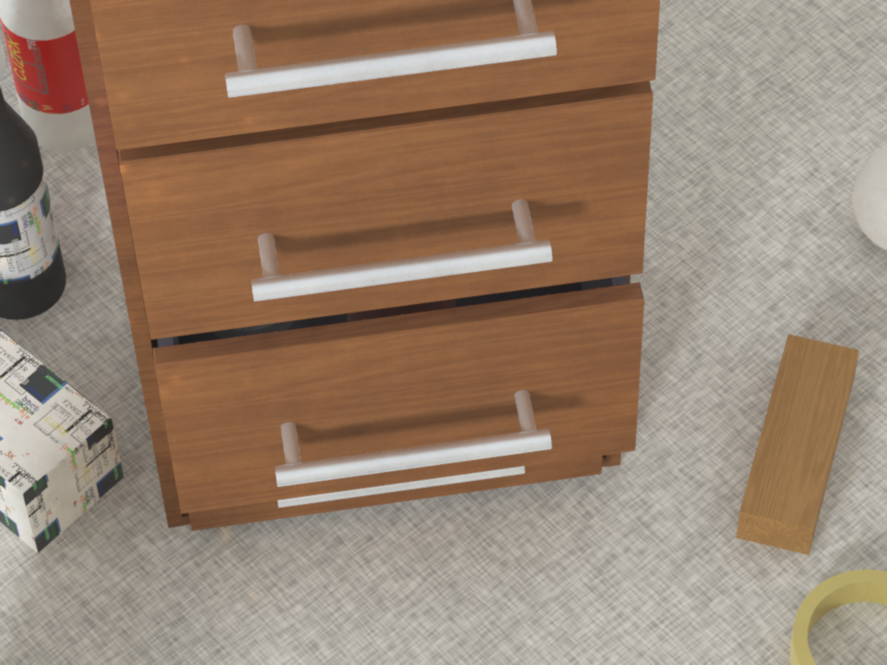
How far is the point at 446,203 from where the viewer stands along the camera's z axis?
57.48 inches

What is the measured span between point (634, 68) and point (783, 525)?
48.3cm

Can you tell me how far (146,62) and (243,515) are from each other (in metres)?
0.532

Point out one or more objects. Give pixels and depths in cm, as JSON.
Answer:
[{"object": "block", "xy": [797, 444], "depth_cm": 182.4}]

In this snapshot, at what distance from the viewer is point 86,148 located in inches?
78.94

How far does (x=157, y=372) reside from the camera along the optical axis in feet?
5.015

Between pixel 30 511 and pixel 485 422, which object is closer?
pixel 485 422

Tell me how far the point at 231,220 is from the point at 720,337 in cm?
54.3

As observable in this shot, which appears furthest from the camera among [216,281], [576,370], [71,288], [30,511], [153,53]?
[71,288]

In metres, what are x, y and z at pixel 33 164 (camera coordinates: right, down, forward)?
(-0.250, -0.102, 1.824)

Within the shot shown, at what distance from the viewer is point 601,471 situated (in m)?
1.836

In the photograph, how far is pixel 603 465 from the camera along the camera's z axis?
72.98 inches

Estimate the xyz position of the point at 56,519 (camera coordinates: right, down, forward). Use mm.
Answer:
(-235, 113, 1820)

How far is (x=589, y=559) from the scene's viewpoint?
1817 millimetres

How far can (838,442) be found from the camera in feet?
6.104

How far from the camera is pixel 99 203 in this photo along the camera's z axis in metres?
1.979

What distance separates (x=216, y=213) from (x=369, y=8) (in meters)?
0.159

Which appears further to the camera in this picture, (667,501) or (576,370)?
(667,501)
